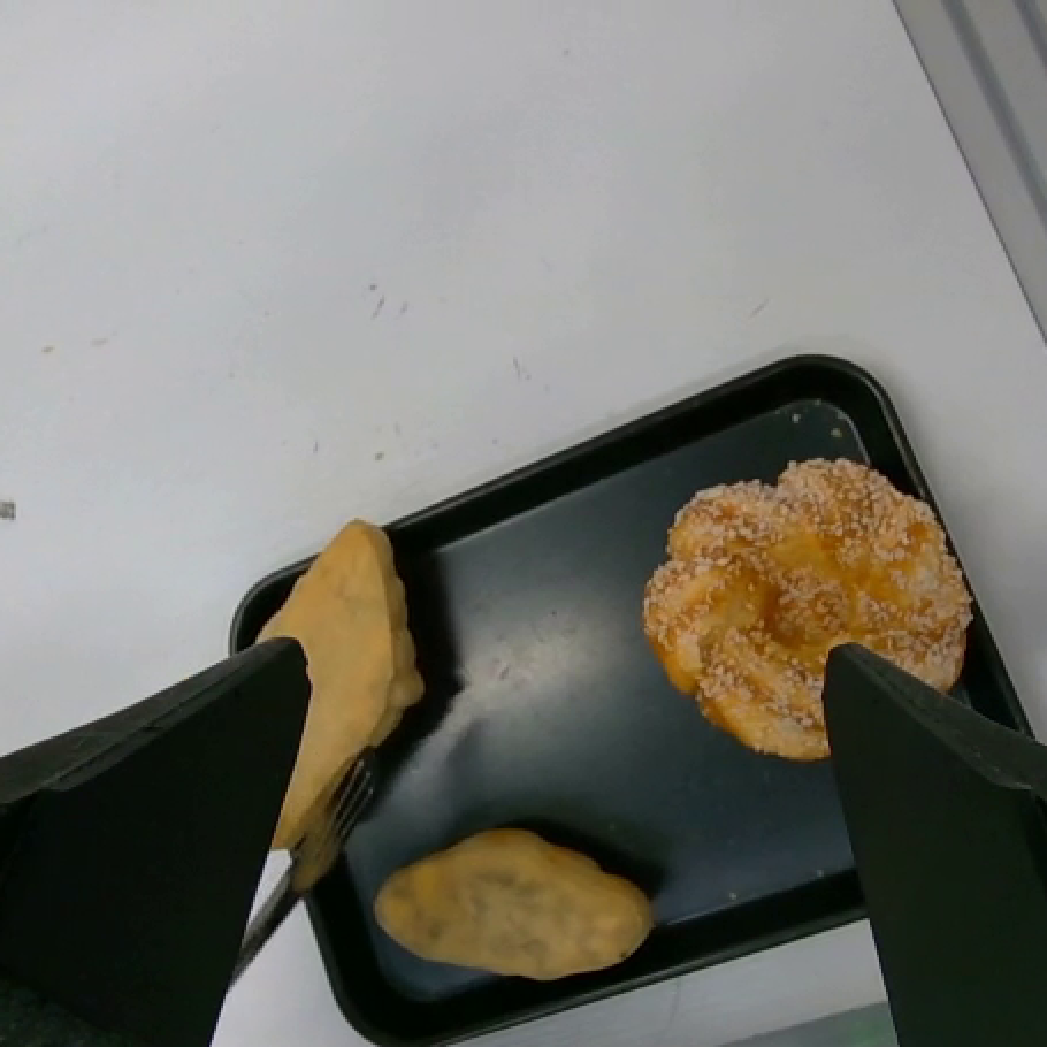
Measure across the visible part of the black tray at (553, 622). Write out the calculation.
Real size ≈ 24.0 cm
Edges: (543, 458), (701, 967)
Size in the image = √((701 - 543)² + (967 - 458)²) = 533 px
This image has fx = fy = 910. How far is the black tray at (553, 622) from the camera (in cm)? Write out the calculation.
Depth = focal length × real size / size in the image = 910 × 24.0 / 533 = 41.0 cm
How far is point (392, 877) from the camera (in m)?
0.43
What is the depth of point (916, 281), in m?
0.42
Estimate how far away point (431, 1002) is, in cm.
44.0
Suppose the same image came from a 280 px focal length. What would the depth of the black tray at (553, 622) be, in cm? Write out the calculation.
Depth = focal length × real size / size in the image = 280 × 24.0 / 533 = 12.6 cm
